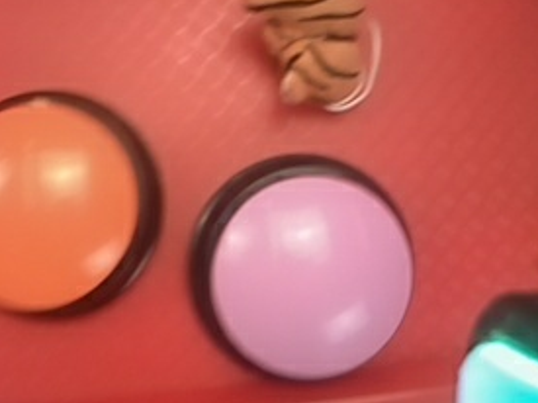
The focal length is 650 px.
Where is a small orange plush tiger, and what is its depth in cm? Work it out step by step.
Pixel: (319, 34)
Edges: (270, 51), (364, 12)
Apparent size = √((364 − 270)² + (51 − 12)²) = 102 px
Actual size ≈ 3.6 cm
Distance from the camera = focal length × actual size / apparent size = 650 × 3.6 / 102 = 22.9 cm
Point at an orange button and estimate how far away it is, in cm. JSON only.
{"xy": [38, 190], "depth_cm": 22.6}
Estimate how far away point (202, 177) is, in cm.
25.7
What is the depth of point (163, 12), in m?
0.261
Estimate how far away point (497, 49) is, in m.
0.264
